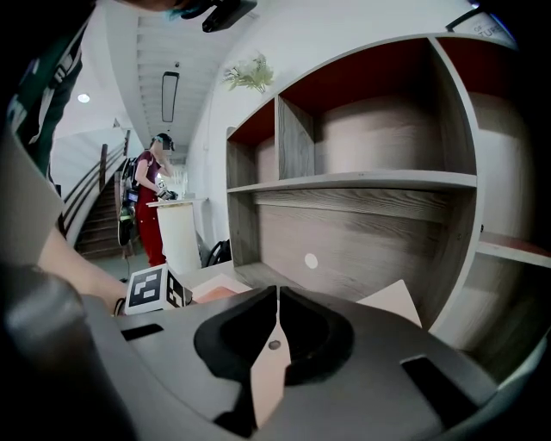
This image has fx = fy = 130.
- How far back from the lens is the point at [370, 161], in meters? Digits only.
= 0.236
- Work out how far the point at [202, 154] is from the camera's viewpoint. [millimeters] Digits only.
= 1475
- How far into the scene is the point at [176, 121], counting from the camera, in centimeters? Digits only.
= 206.0
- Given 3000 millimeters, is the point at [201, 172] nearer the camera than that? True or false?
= True.
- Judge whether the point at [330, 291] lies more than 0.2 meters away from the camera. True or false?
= True.
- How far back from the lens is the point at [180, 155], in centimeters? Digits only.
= 329.4
